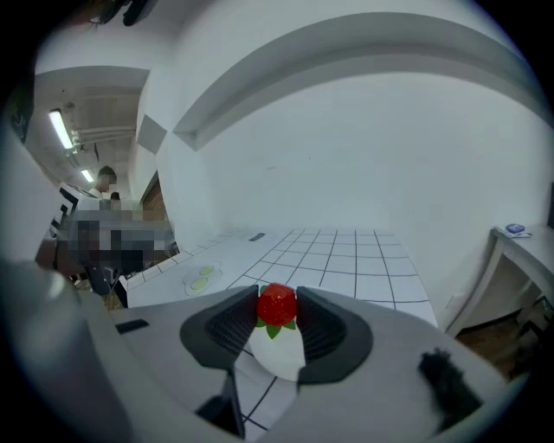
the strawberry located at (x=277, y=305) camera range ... 9.7 centimeters.
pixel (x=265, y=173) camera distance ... 56.3 centimeters.
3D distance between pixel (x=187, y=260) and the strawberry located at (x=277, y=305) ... 49.0 centimeters.
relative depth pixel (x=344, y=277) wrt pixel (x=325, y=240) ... -17.0 centimeters.
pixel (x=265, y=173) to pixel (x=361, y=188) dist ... 39.5 centimeters.
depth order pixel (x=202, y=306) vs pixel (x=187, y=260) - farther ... Pixel (x=187, y=260).
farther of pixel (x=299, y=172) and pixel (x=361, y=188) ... Pixel (x=299, y=172).
